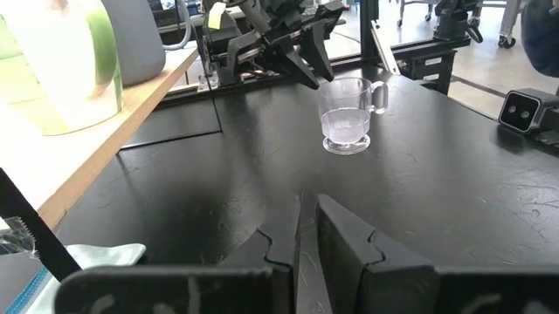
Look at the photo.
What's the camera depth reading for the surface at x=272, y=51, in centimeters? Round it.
Approximately 36 centimeters.
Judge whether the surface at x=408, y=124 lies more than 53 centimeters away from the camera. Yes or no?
no
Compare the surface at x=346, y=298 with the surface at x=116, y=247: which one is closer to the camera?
Closer: the surface at x=346, y=298
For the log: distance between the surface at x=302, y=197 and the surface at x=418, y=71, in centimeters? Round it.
Roughly 62 centimeters.
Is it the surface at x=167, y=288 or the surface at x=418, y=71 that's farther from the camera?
The surface at x=418, y=71 is further away.
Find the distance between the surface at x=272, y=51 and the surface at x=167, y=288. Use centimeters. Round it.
It comes to 36 centimeters.
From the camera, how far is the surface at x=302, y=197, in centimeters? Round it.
Depth: 32 centimeters.
